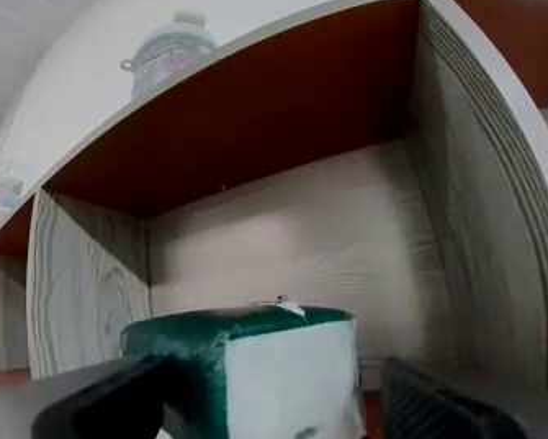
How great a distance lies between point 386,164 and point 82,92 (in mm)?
743

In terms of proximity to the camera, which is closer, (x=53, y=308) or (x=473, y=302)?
(x=473, y=302)

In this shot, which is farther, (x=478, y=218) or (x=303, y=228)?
(x=303, y=228)

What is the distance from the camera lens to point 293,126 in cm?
17.8

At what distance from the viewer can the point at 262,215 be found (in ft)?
0.771

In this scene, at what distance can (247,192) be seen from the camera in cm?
24.6

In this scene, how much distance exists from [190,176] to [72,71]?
0.870 meters

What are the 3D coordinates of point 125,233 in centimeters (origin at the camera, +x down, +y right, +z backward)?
(1.4, -16.9, -25.3)

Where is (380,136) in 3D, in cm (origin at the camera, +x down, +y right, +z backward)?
(-7.1, 9.1, -20.0)

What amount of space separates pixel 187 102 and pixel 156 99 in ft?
0.061

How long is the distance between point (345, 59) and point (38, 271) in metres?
0.271

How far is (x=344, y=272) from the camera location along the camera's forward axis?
0.646ft

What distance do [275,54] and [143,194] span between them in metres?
0.182

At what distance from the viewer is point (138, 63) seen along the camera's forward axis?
0.196 m

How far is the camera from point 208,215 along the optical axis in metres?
0.257

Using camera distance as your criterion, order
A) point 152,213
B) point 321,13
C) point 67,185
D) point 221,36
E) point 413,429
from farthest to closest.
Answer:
point 221,36, point 152,213, point 67,185, point 321,13, point 413,429

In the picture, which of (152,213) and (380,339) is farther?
(152,213)

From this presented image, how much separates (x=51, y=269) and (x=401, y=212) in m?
0.302

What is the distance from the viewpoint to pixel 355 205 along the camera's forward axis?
0.677 feet

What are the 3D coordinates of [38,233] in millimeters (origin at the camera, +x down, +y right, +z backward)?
(8, -201, -161)

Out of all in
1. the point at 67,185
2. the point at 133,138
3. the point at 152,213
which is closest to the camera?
the point at 133,138

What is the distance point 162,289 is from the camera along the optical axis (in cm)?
25.8

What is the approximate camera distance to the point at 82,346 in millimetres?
169
